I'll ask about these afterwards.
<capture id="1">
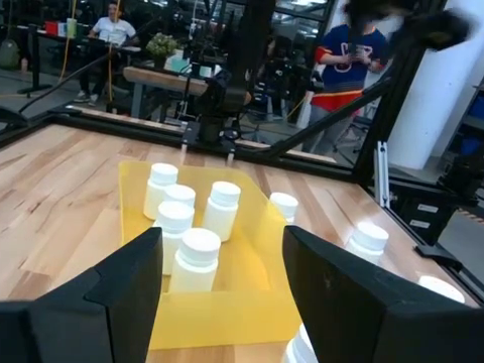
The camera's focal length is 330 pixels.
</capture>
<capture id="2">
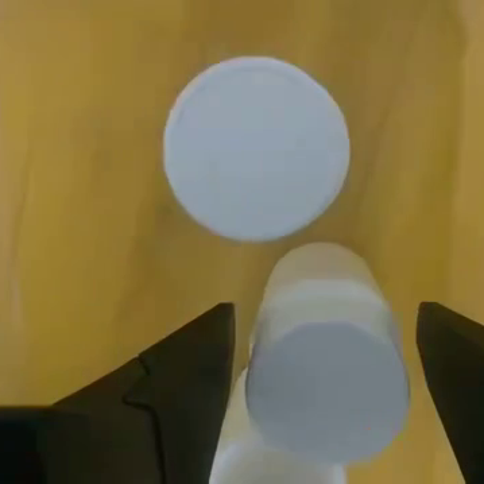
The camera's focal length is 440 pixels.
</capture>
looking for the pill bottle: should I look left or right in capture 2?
right

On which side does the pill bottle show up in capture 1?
left

